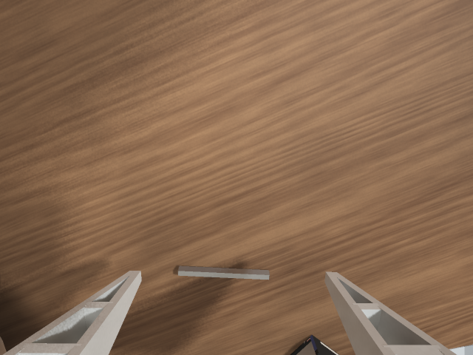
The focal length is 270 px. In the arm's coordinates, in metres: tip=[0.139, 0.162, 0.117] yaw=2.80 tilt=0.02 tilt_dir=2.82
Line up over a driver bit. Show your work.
Driver bit: pixel (223, 272)
Where the gripper would land: (232, 227)
Offset right in the picture: about -0.005 m
Offset up in the picture: about -0.023 m
Picture right, in the arm's axes = (cos(yaw), sin(yaw)) = (cos(2.80), sin(2.80)) = (-0.942, 0.335)
Picture up, in the arm's axes = (-sin(yaw), cos(yaw)) = (-0.335, -0.942)
Move = offset right * picture right + offset up * picture up = -0.005 * (-0.942, 0.335) + (-0.023) * (-0.335, -0.942) = (0.012, 0.020) m
New position = tip + move = (0.139, 0.162) + (0.012, 0.020) = (0.151, 0.182) m
Distance to move = sqrt(0.012^2 + 0.020^2) = 0.023 m
Lined up before the move (within 0.02 m)? 0.023 >= 0.02, so no
